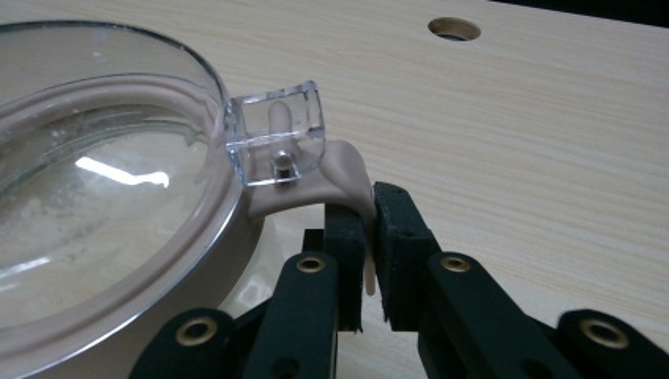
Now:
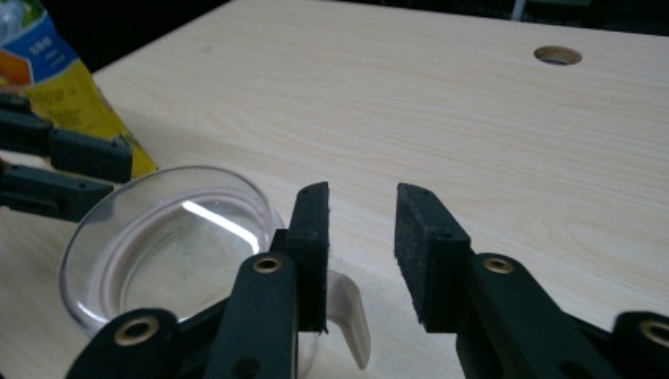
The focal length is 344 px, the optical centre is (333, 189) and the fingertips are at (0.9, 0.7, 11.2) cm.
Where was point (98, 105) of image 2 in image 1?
out of view
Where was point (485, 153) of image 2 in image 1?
[357, 161]
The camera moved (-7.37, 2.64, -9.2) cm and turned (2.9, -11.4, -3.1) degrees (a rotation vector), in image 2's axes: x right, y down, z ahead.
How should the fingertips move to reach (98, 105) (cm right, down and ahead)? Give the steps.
In image 1: out of view, so can't triangulate
Depth by eye ≈ 26.3 cm
Right of the camera ≈ -18.2 cm
Down from the camera ≈ -6.5 cm
From the fingertips = (right, down, depth) − fingertips = (-18.2, -6.5, 26.3) − (0.9, 0.7, 11.2) = (-19.1, -7.2, 15.1) cm
If I closed now, would that point be between the fingertips? no
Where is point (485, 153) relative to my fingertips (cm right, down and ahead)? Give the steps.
In image 1: (357, 161)
Lens distortion: small
With the camera's turn undone = (357, 161) rotated by (-2.9, 11.4, 3.1) degrees = (429, 181)
Parallax in x = 429 − 485 = -56 px
Pixels from centre = 429 − 333 = 96 px
Depth = (focal length × move right − pixels from centre × move ahead) ÷ parallax = (344 × (-7.37) − 96 × (-9.2)) ÷ (-56) = (-2535.28 − (-883.2)) ÷ (-56) = -1652.08 ÷ (-56) = 29.5 cm
Right of the camera = (x − centre x) × depth ÷ focal length = (485 − 333) × 29.5 ÷ 344 = 13.0 cm
Down from the camera = (y − centre y) × depth ÷ focal length = (153 − 189) × 29.5 ÷ 344 = -3.1 cm
From the fingertips = (right, down, depth) − fingertips = (13.0, -3.1, 29.5) − (0.9, 0.7, 11.2) = (12.1, -3.8, 18.3) cm
If I closed now, would that point be between the fingertips? no
